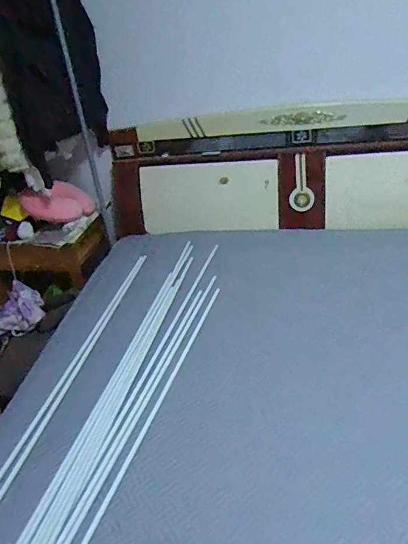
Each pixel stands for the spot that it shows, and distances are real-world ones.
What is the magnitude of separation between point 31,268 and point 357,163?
1.54 m

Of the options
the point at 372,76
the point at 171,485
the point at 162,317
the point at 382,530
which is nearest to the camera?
the point at 382,530

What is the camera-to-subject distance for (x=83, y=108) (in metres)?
1.96

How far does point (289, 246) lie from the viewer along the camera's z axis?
6.401 feet

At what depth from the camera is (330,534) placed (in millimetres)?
915

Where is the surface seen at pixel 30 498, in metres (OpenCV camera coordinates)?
(-0.424, 0.553, 1.067)

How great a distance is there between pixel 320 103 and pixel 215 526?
167.1 centimetres

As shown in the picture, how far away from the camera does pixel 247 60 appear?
1.83 meters

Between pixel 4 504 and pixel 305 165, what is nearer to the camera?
pixel 4 504

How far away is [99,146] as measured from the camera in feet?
6.85

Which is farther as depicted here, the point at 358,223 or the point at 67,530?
the point at 358,223

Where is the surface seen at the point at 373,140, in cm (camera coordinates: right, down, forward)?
(77.3, -60.1, 195.5)

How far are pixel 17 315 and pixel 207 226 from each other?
958mm

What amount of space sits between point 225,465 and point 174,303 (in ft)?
2.30

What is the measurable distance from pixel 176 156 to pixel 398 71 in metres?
1.04

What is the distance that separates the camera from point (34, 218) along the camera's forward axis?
1921mm

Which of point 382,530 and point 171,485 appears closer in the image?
point 382,530

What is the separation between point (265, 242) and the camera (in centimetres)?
200.5

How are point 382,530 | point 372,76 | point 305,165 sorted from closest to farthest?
point 382,530
point 372,76
point 305,165

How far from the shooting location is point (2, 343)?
2.01 meters

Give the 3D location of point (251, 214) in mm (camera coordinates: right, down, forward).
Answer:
(227, -276, 2077)

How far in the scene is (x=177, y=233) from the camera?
7.055 feet

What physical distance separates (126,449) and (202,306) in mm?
625
